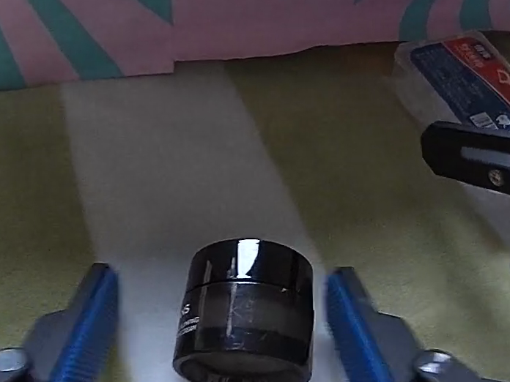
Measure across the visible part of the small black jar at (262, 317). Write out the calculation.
Actual size ≈ 3.4 cm
Edges: (179, 313), (314, 320)
Apparent size = √((314 − 179)² + (320 − 313)²) = 135 px
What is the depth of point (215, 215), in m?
0.146
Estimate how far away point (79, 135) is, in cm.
15.9
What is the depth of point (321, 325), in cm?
12.6
